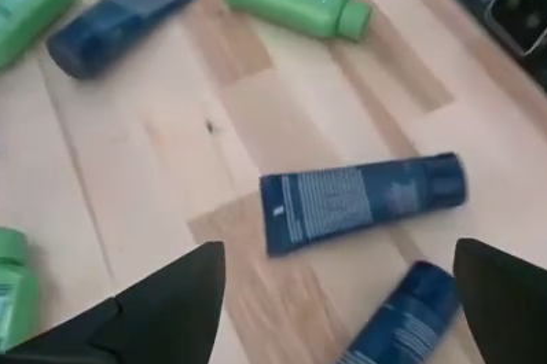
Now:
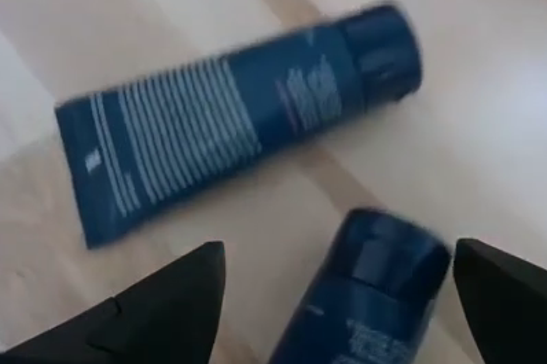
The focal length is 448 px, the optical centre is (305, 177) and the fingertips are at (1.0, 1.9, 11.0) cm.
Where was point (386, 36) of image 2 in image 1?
[448, 172]
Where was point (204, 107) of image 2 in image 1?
[344, 193]
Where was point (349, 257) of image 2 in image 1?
[412, 284]
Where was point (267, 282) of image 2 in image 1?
[361, 294]
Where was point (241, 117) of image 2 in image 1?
[364, 201]
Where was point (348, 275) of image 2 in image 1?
[410, 292]
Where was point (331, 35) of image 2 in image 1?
[418, 166]
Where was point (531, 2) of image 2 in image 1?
out of view
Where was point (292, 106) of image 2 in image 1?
[391, 201]
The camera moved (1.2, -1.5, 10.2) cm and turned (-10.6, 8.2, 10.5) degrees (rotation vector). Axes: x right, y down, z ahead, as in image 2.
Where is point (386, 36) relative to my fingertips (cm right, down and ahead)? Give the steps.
Match in image 1: (448, 172)
Lens distortion: small
Without the rotation = (448, 172) rotated by (10.6, -8.2, -10.5) degrees = (372, 70)
Parallax in y = 70 - 36 = 34 px
Pixels from centre = 70 - 177 = -107 px
Depth = (focal length * move down - pixels from centre * move ahead) / parallax = (448 * (-1.5) - (-107) * 10.2) / 34 = (-672 - (-1091.4)) / 34 = 419.4 / 34 = 12.3 cm
Right of the camera = (x - centre x) * depth / focal length = (386 - 305) * 12.3 / 448 = 2.2 cm
Down from the camera = (y - centre y) * depth / focal length = (36 - 177) * 12.3 / 448 = -3.9 cm
Offset = (right, down, depth) - fingertips = (2.2, -3.9, 12.3) - (1.0, 1.9, 11.0) = (1.2, -5.8, 1.3) cm
Between the fingers? no
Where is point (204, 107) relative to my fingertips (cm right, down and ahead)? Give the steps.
Match in image 1: (344, 193)
Lens distortion: small
Without the rotation = (344, 193) rotated by (10.6, -8.2, -10.5) degrees = (275, 108)
Parallax in x = 275 - 204 = 71 px
Pixels from centre = 275 - 305 = -30 px
Depth = (focal length * move right - pixels from centre * move ahead) / parallax = (448 * 1.2 - (-30) * 10.2) / 71 = (537.6 - (-306)) / 71 = 843.6 / 71 = 11.9 cm
Right of the camera = (x - centre x) * depth / focal length = (204 - 305) * 11.9 / 448 = -2.7 cm
Down from the camera = (y - centre y) * depth / focal length = (107 - 177) * 11.9 / 448 = -1.9 cm
Offset = (right, down, depth) - fingertips = (-2.7, -1.9, 11.9) - (1.0, 1.9, 11.0) = (-3.7, -3.8, 0.9) cm
Between the fingers? no
